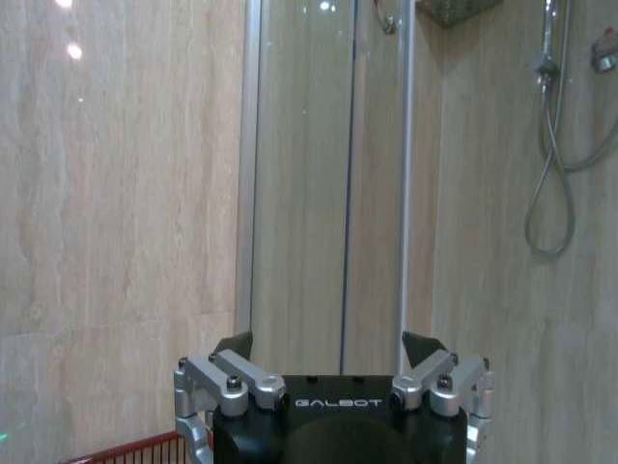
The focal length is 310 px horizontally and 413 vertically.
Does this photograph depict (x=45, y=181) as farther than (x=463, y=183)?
No

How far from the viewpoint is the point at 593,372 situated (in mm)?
922

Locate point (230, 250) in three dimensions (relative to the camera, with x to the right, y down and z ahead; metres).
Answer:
(-0.216, 0.029, 0.837)

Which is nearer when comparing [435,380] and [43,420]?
[435,380]

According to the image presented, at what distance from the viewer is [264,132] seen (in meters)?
0.803

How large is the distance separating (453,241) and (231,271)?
0.902 meters

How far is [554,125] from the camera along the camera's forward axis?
39.71 inches

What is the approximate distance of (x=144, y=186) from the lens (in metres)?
0.717

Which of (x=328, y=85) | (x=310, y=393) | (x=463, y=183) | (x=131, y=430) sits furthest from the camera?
(x=463, y=183)

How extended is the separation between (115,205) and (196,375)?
656 mm

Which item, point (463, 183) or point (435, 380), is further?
point (463, 183)

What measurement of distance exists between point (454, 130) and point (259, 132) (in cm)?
86.7

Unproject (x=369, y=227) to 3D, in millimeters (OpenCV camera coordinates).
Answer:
(92, -10, 513)

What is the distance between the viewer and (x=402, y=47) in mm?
484

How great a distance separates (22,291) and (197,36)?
54.9cm

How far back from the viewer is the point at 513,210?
1.105 metres

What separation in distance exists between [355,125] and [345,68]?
8.4 cm

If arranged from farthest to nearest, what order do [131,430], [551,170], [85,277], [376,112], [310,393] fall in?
[551,170] → [131,430] → [85,277] → [376,112] → [310,393]

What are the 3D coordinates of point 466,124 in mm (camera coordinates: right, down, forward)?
(611, -331, 1249)

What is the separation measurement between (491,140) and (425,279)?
47.2cm

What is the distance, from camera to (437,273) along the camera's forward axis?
1.332 meters

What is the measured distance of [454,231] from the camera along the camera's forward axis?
1277 mm

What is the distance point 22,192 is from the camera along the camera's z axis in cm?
60.4
